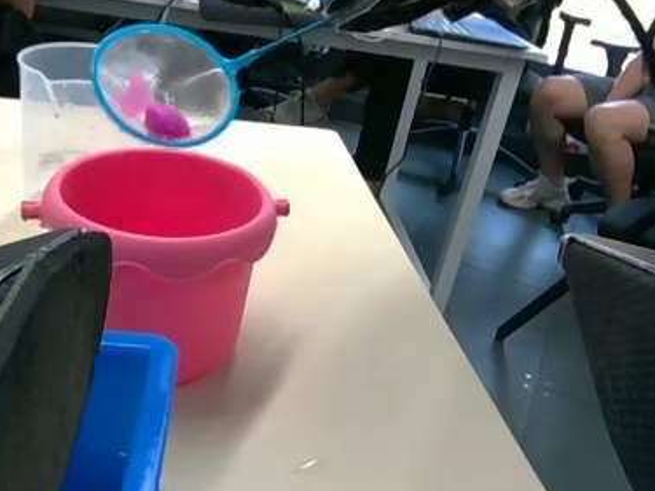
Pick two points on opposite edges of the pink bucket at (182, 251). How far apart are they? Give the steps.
True size ≈ 11.8 cm
Opposite edges: (72, 163), (245, 302)
Apparent size = √((245 − 72)² + (302 − 163)²) = 222 px
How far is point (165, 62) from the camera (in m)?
0.407
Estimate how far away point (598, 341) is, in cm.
9.3
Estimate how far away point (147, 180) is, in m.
0.399
